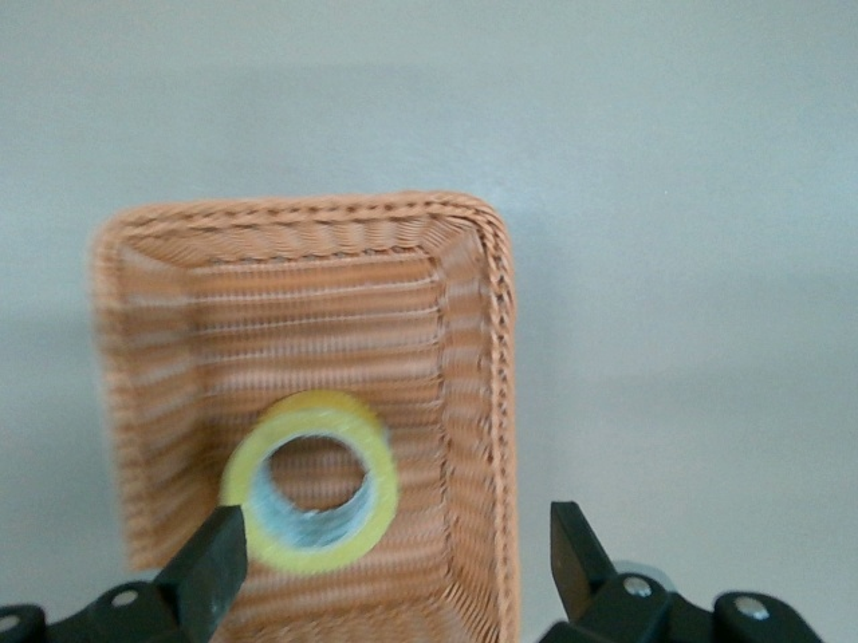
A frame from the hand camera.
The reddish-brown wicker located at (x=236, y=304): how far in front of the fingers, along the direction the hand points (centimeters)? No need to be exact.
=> Roughly 20 centimeters.
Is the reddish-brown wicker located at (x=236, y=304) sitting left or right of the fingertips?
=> Left, I think.
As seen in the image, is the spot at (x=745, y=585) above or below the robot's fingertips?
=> In the image, the spot at (x=745, y=585) is below the robot's fingertips.
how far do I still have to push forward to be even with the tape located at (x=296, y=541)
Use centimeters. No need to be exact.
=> The tape located at (x=296, y=541) is 17 centimeters ahead.
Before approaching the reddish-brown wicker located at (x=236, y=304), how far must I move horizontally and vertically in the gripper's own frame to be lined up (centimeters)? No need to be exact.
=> It's 12 centimeters to the left and 5 centimeters up.
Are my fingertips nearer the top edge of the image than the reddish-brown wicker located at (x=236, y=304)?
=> No.
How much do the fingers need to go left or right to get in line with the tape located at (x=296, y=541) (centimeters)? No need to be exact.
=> From here, 8 centimeters to the left.
